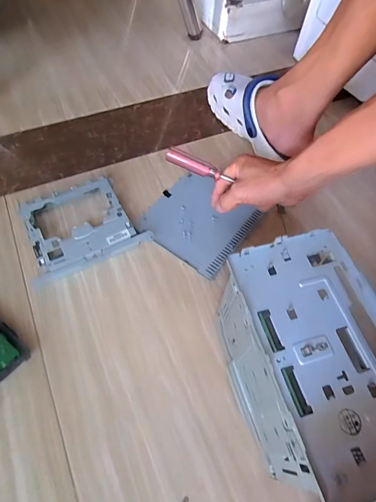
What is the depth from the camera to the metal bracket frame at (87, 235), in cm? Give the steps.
Opposite edges: (40, 272), (151, 234)
Physical size across the line of sight ≈ 17.5 cm
Size in pixels = √((151 - 40)² + (272 - 234)²) = 117 px
Focal length ≈ 330 px
Depth = focal length × physical size / size in pixels = 330 × 17.5 / 117 = 49.4 cm
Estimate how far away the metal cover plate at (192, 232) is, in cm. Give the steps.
Opposite edges: (164, 191), (238, 247)
Physical size across the line of sight ≈ 14.9 cm
Size in pixels = √((238 - 164)² + (247 - 191)²) = 93 px
Depth = focal length × physical size / size in pixels = 330 × 14.9 / 93 = 52.9 cm
